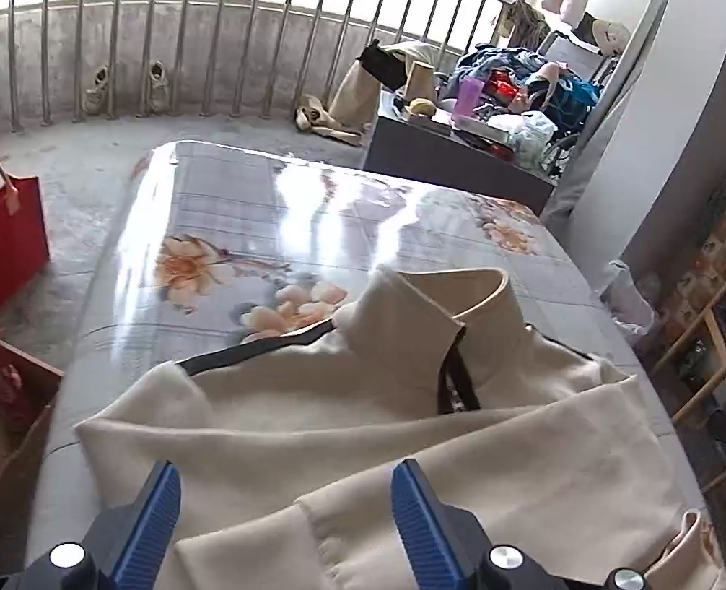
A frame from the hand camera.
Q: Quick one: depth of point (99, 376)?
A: Looks like 9.9 in.
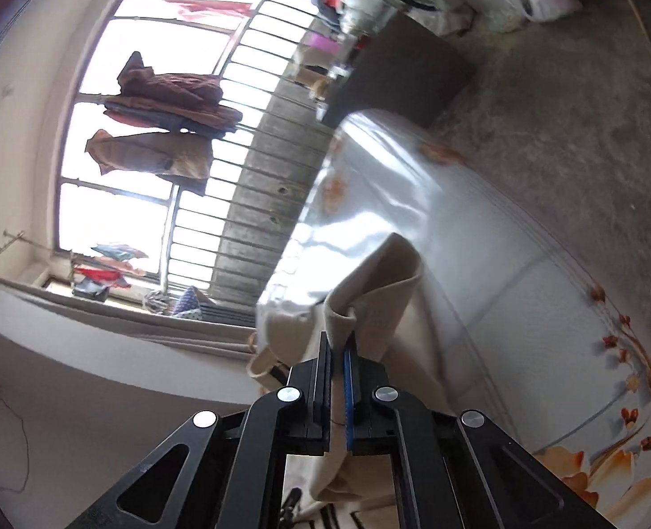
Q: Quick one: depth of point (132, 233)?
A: Looks like 83.1 in.
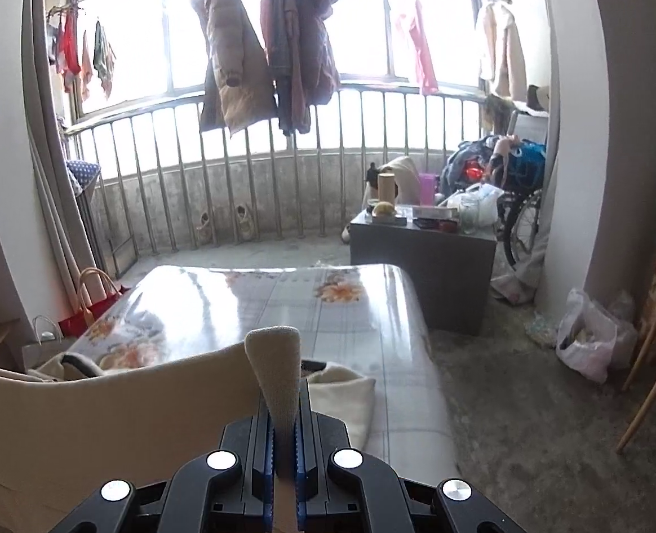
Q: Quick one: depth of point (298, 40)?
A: Looks like 54.3 in.
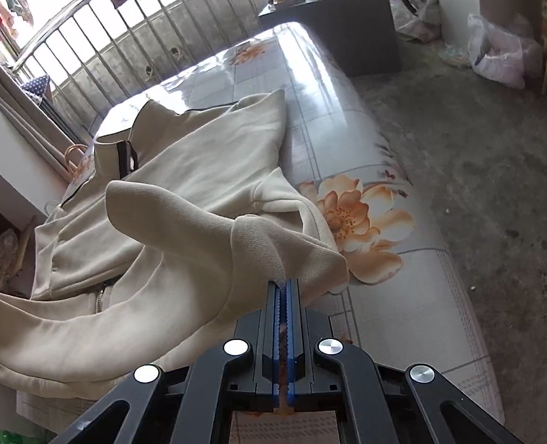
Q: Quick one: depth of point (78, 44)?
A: Looks like 59.6 in.
